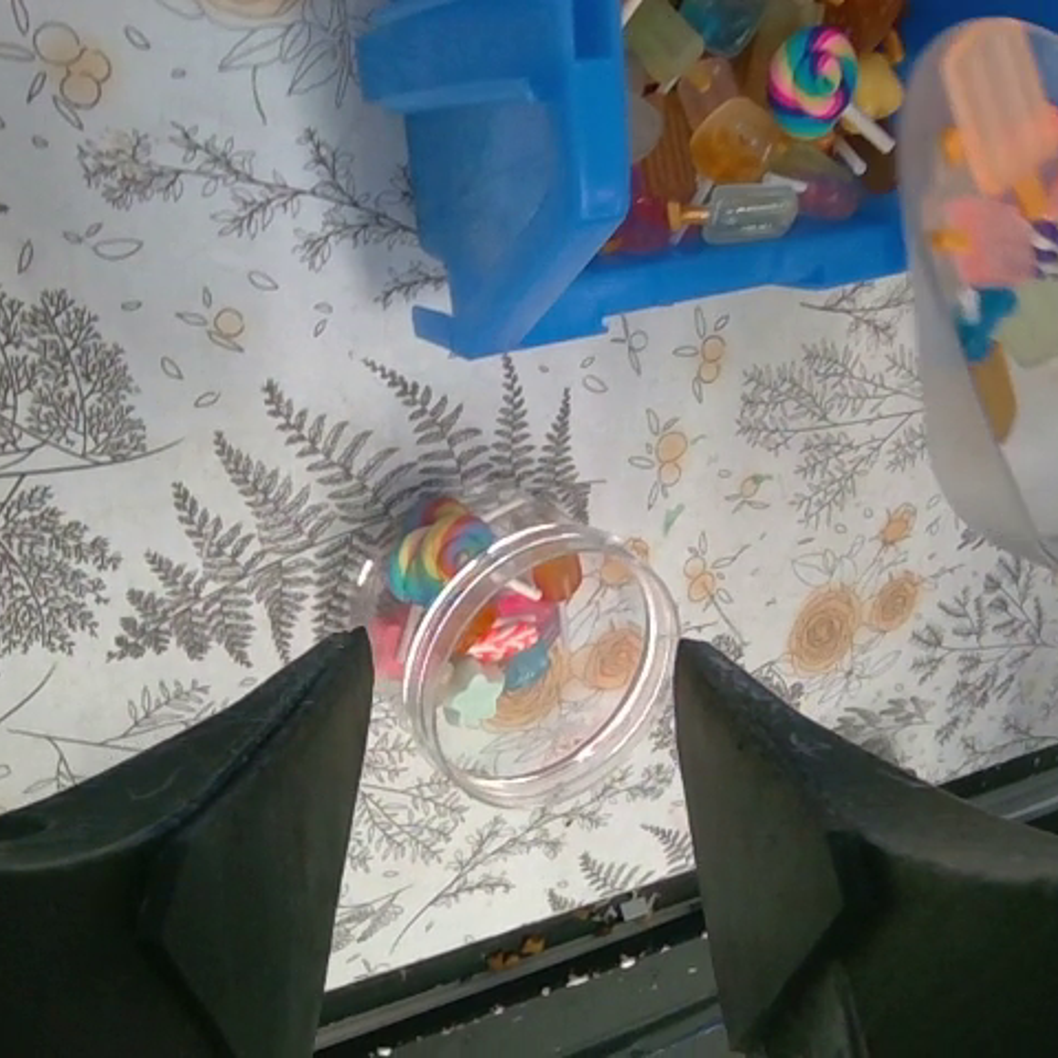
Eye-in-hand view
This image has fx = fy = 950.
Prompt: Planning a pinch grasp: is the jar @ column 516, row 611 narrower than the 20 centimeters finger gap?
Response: Yes.

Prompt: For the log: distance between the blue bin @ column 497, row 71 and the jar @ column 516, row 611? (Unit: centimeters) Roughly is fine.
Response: 17 centimeters.

